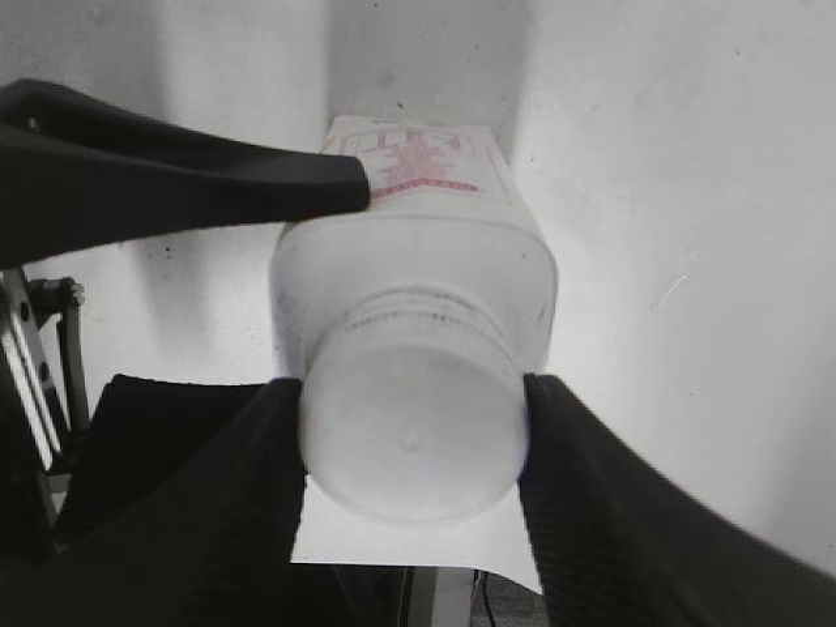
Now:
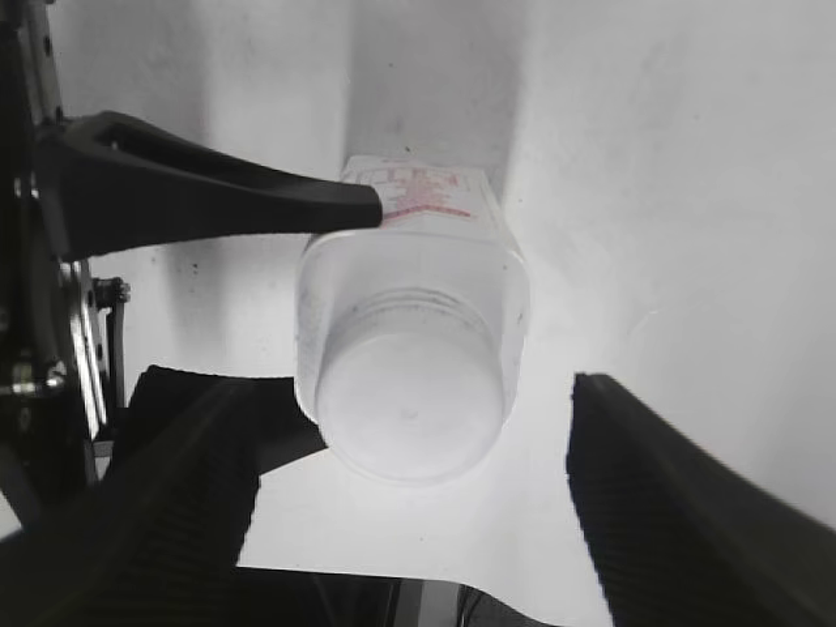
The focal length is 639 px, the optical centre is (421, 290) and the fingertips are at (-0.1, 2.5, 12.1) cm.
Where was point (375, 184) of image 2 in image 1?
[362, 153]
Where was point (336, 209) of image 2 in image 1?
[312, 191]
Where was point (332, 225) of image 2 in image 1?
[309, 211]
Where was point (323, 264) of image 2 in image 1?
[301, 260]
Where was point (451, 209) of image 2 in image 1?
[454, 182]
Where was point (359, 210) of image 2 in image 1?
[341, 191]
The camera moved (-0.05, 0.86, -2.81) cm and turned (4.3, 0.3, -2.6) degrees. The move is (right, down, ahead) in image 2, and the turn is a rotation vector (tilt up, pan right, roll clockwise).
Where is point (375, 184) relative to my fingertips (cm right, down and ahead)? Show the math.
Match in image 1: (362, 153)
Lens distortion: small
Without the rotation = (362, 153) rotated by (-4.3, -0.3, 2.6) degrees = (365, 200)
Disparity in y = 200 - 184 = 16 px
Pixels from centre = 200 - 290 = -90 px
Depth = (focal length · move down - pixels from centre · move ahead) / disparity = (639 · 0.86 - (-90) · (-2.81)) / 16 = (549.54 - 252.9) / 16 = 296.64 / 16 = 18.5 cm
Right of the camera = (x - centre x) · depth / focal length = (375 - 421) · 18.5 / 639 = -1.3 cm
Down from the camera = (y - centre y) · depth / focal length = (184 - 290) · 18.5 / 639 = -3.1 cm
From the fingertips = (right, down, depth) - fingertips = (-1.3, -3.1, 18.5) - (-0.1, 2.5, 12.1) = (-1.2, -5.6, 6.4) cm
Between the fingers? no
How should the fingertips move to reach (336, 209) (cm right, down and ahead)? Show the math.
Match in image 1: (312, 191)
Lens distortion: small
Without the rotation = (312, 191) rotated by (-4.3, -0.3, 2.6) degrees = (313, 235)
Disparity in y = 235 - 209 = 26 px
Pixels from centre = 235 - 290 = -55 px
Depth = (focal length · move down - pixels from centre · move ahead) / disparity = (639 · 0.86 - (-55) · (-2.81)) / 26 = (549.54 - 154.55) / 26 = 394.99 / 26 = 15.2 cm
Right of the camera = (x - centre x) · depth / focal length = (336 - 421) · 15.2 / 639 = -2.0 cm
Down from the camera = (y - centre y) · depth / focal length = (209 - 290) · 15.2 / 639 = -1.9 cm
From the fingertips = (right, down, depth) - fingertips = (-2.0, -1.9, 15.2) - (-0.1, 2.5, 12.1) = (-1.9, -4.4, 3.1) cm
Between the fingers? no
